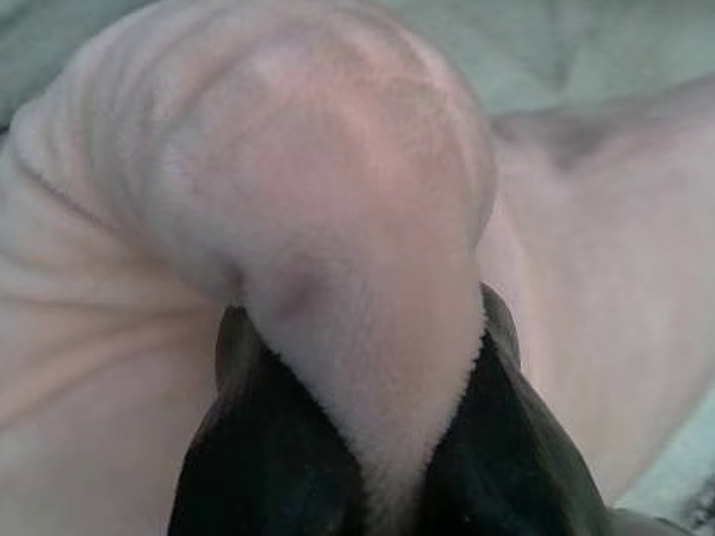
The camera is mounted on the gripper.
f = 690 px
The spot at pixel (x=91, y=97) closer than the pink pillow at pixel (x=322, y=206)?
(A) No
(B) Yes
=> A
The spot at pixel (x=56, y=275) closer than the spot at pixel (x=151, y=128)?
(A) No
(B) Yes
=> A
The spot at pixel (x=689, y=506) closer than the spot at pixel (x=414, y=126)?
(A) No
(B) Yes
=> A
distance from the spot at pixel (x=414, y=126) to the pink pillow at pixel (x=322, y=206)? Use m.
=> 0.012 meters
